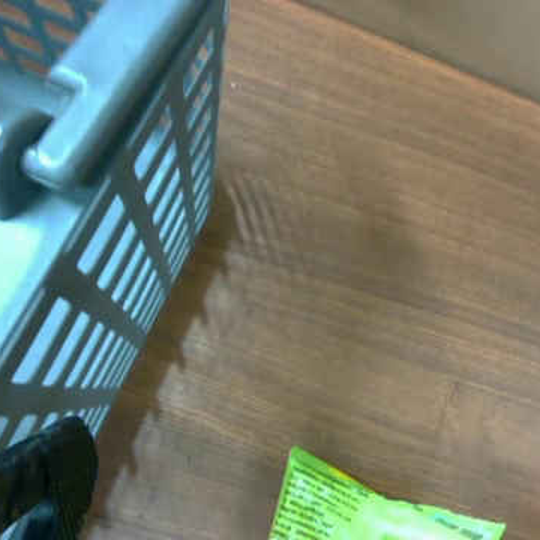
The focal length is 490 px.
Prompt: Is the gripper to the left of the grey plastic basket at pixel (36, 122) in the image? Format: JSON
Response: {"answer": false}

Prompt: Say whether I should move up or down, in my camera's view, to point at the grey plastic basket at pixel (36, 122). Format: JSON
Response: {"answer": "up"}

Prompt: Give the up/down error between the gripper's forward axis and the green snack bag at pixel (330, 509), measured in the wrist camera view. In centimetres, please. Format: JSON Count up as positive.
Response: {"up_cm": -20.0}

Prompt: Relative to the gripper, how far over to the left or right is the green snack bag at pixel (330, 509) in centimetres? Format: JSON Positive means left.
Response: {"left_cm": 0.7}

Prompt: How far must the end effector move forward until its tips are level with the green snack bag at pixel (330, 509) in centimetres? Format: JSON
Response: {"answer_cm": 14.0}

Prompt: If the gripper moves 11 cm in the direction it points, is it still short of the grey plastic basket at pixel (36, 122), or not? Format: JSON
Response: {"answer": false}

